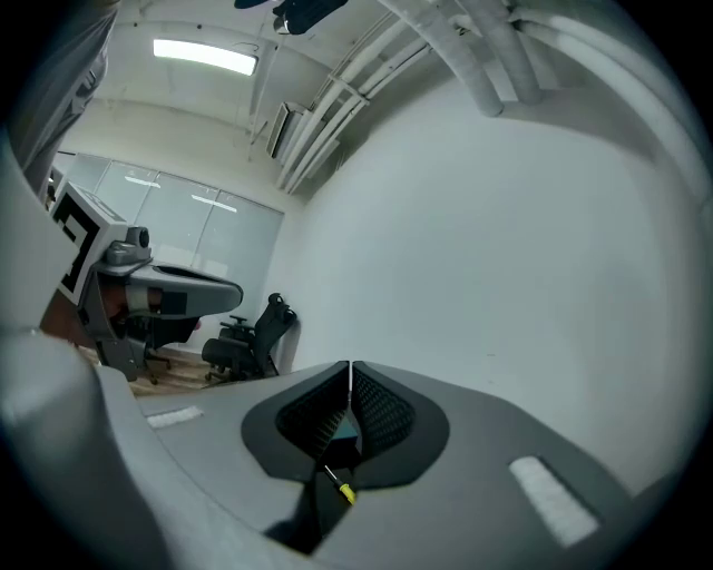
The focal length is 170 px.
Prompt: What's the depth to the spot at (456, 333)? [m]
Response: 0.478 m.

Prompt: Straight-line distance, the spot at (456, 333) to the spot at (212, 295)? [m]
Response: 0.588 m.

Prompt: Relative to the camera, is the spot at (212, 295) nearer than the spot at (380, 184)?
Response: Yes.

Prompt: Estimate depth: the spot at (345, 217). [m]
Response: 1.256 m.

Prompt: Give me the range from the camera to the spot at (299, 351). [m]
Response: 1.398 m.

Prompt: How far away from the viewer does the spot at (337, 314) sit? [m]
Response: 1.042 m.

